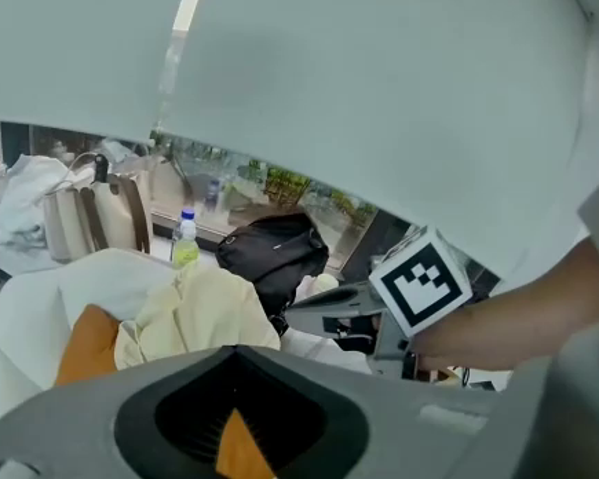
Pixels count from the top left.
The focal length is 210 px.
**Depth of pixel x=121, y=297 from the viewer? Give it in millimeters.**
About 311 mm

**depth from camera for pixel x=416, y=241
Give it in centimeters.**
About 17.3 cm

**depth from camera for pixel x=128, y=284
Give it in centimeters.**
About 32.6 cm

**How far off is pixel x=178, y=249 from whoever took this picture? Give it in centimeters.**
About 44.9 cm

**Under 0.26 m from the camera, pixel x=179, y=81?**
Nope

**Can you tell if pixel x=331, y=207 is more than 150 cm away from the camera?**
Nope

